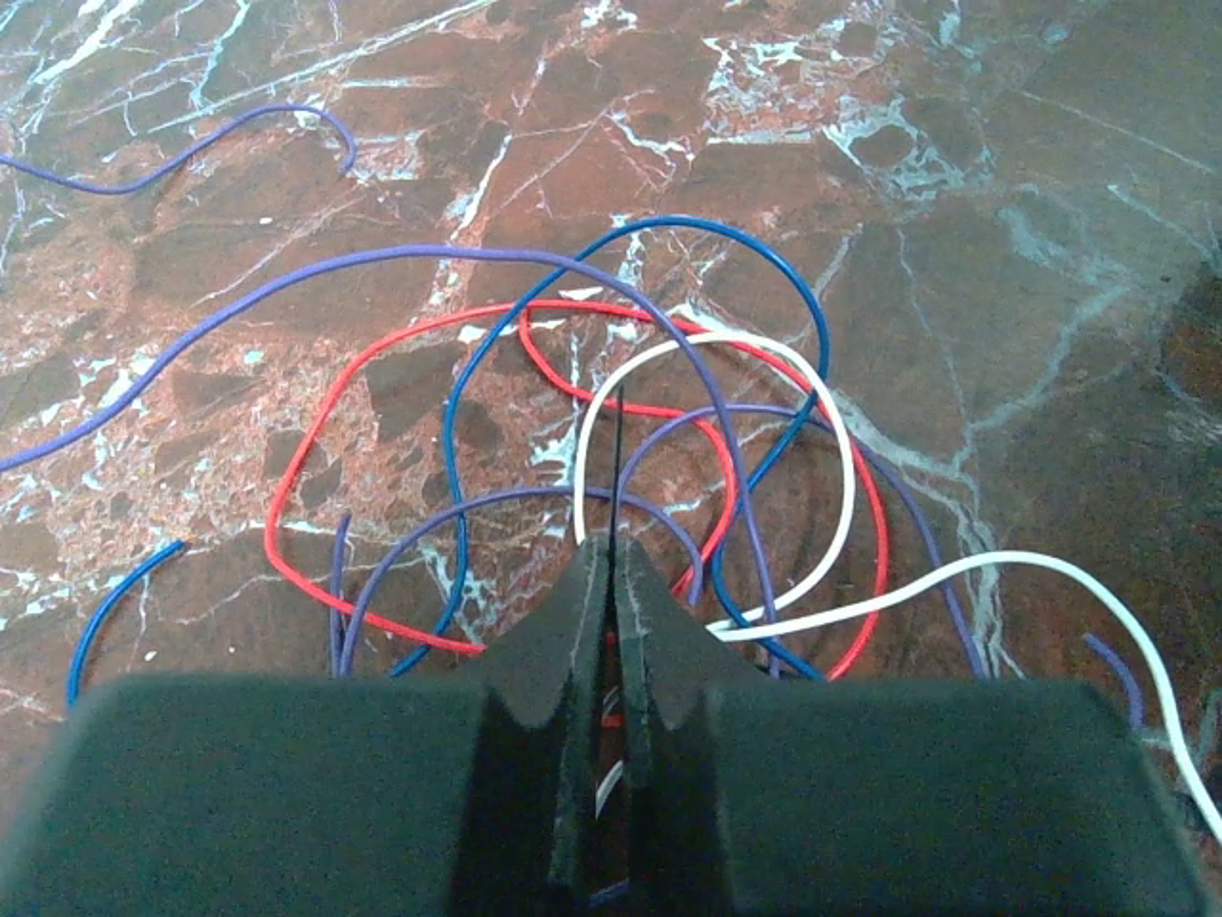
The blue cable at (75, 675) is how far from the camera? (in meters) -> Roughly 0.152 m.
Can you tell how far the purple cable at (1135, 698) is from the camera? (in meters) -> Roughly 0.136 m.
